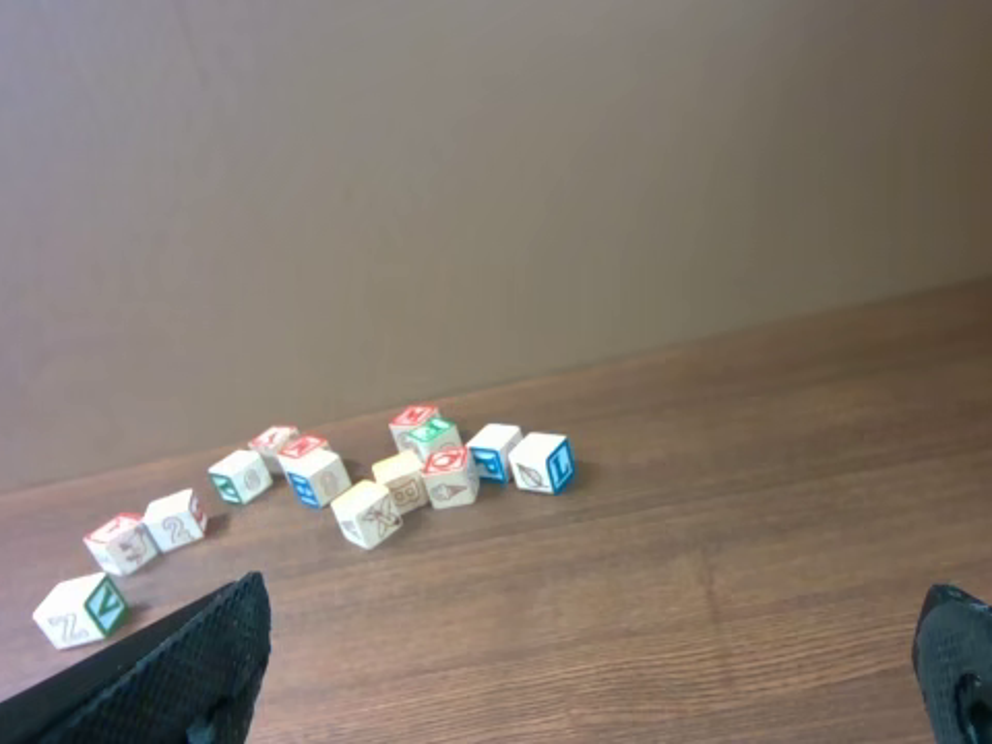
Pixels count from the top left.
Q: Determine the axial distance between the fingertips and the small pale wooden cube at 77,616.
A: 22.6cm.
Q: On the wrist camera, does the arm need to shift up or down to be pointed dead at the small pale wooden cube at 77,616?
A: Down.
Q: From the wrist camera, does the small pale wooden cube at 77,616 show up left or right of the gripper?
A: Left.
